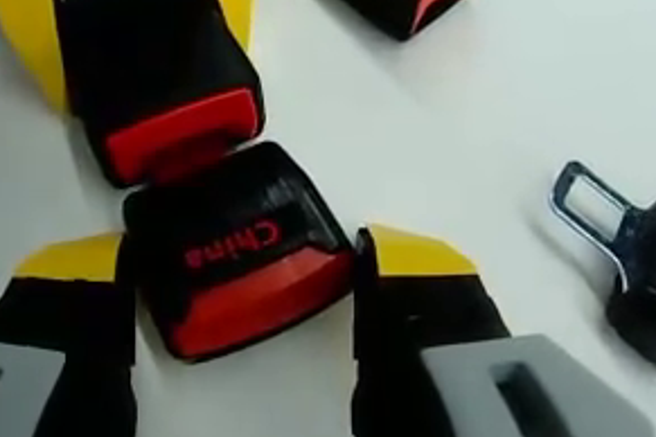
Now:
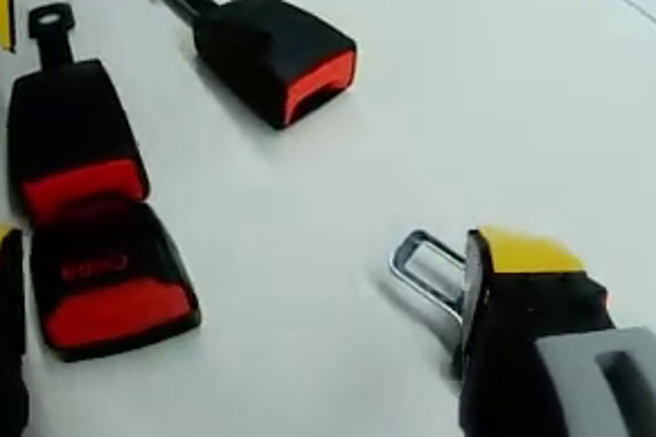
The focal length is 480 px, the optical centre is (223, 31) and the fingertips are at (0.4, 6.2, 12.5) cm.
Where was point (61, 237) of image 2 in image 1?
[174, 203]
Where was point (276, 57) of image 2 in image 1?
out of view
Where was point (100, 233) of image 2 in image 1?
[226, 194]
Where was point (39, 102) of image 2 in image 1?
[110, 19]
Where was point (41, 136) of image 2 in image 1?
[119, 68]
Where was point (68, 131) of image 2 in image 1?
[157, 59]
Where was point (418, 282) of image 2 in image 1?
[577, 221]
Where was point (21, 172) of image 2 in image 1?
[98, 118]
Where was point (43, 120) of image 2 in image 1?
[121, 42]
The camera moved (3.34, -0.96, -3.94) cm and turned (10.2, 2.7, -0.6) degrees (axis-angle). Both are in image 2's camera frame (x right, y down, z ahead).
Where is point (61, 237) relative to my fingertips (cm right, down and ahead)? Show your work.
In image 1: (174, 203)
Lens distortion: too large to triangulate
Depth ≈ 13.7 cm
Right of the camera ≈ -5.2 cm
Down from the camera ≈ 6.6 cm
Offset = (right, down, depth) − fingertips = (-5.2, 6.6, 13.7) − (0.4, 6.2, 12.5) = (-5.6, 0.4, 1.2) cm
Would the fingertips close on that exact spot? no
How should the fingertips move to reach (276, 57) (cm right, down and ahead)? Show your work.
In image 1: out of view, so can't triangulate
Depth ≈ 20.6 cm
Right of the camera = (x − centre x) × depth / focal length = (276 − 223) × 20.6 / 480 = 2.3 cm
Down from the camera = (y − centre y) × depth / focal length = (57 − 31) × 20.6 / 480 = 1.1 cm
Offset = (right, down, depth) − fingertips = (2.3, 1.1, 20.6) − (0.4, 6.2, 12.5) = (1.9, -5.1, 8.1) cm
Would the fingertips close on that exact spot? no
